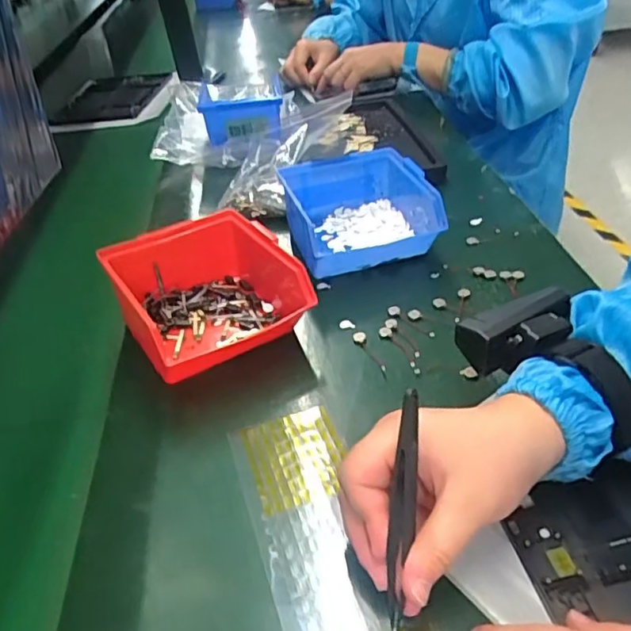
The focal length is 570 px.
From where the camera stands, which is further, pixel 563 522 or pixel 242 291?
pixel 242 291

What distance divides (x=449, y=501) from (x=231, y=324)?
0.246m

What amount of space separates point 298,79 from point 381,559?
32.08 inches

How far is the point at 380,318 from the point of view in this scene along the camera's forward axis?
1.512 ft

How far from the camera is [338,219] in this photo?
582 mm

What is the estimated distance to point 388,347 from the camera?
1.422 ft

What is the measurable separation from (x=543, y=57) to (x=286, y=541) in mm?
666

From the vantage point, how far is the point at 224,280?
511 millimetres

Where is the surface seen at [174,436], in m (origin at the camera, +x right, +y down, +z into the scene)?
(-0.094, 0.080, 0.381)

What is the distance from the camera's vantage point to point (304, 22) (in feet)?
4.499

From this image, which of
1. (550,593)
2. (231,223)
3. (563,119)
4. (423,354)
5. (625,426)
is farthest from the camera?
(563,119)

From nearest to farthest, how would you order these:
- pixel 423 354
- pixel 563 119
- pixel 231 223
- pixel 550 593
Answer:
pixel 550 593, pixel 423 354, pixel 231 223, pixel 563 119

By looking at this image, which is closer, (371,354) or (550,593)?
(550,593)

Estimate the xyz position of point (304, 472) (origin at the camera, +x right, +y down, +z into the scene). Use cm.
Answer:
(-0.7, 9.5, 34.9)

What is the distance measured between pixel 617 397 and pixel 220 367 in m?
0.268

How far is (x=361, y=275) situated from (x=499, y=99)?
38.6 centimetres

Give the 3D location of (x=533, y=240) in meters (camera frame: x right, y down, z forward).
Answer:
(0.199, -0.068, 0.523)

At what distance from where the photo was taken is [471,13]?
753mm

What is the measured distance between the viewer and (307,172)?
0.560 meters

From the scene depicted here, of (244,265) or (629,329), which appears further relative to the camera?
(244,265)

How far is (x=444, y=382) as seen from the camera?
0.403 meters

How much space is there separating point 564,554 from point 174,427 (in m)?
0.246

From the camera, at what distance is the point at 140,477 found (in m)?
0.357
